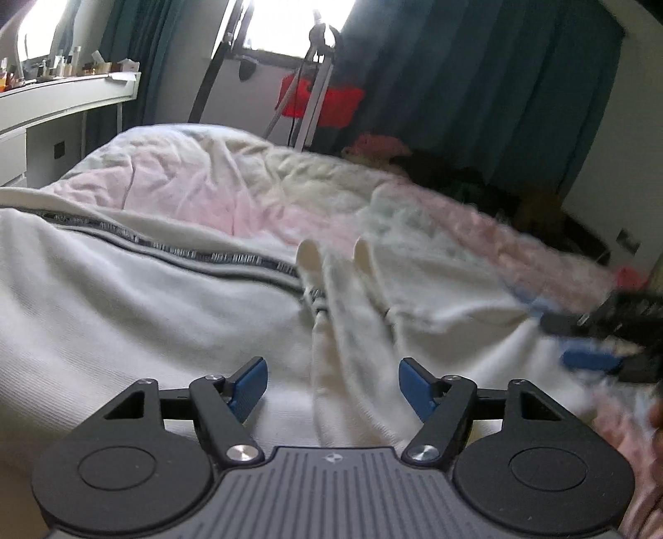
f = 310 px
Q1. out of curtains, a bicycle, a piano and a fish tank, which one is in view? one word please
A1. curtains

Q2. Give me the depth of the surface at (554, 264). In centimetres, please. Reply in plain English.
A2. 51 centimeters or so.

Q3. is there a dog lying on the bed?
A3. no, no dog there

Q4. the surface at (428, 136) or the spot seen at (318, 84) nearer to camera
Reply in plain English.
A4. Looks like the spot seen at (318, 84).

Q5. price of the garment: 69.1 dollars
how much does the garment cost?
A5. the garment costs 69.1 dollars.

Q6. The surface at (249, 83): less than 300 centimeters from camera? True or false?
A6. True

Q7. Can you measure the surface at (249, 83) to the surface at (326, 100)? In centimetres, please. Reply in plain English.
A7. The distance is about 64 centimeters.

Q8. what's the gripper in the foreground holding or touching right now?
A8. it doesn't seem to be gripping anything, with its jaws open in front of some white fabric.

